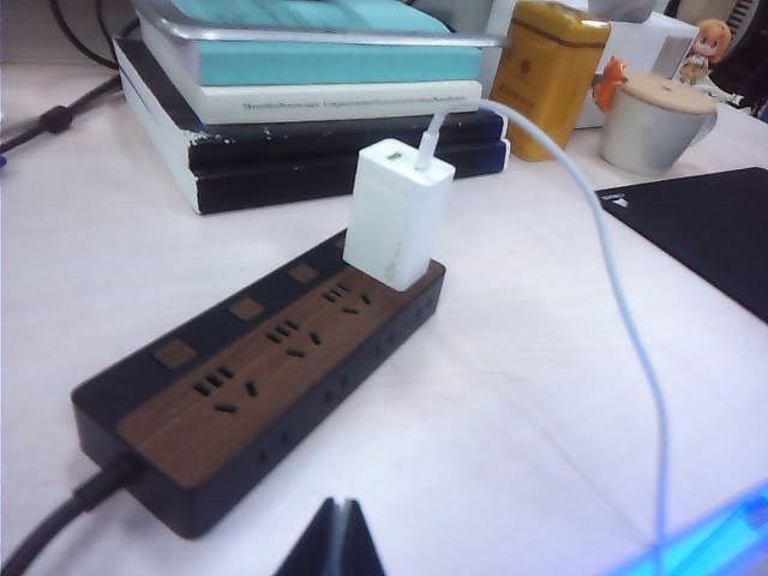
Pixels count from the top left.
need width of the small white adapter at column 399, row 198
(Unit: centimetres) approx. 4.5cm
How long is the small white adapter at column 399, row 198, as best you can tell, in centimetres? approx. 7.1cm
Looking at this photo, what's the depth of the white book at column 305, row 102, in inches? approx. 16.0in
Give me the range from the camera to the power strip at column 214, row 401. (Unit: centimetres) approx. 21.9cm
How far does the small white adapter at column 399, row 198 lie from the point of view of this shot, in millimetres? approx. 271mm
